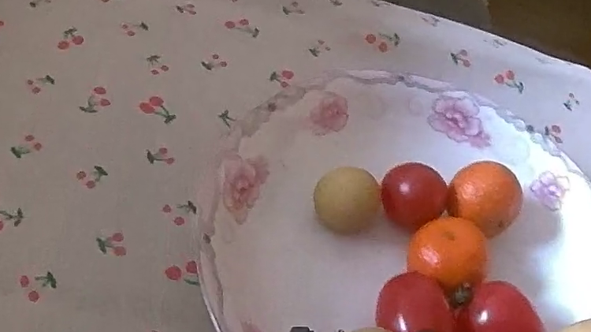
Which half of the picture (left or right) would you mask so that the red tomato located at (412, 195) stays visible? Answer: left
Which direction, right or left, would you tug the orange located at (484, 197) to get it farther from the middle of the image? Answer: right
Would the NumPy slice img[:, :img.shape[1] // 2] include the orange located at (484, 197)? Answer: no
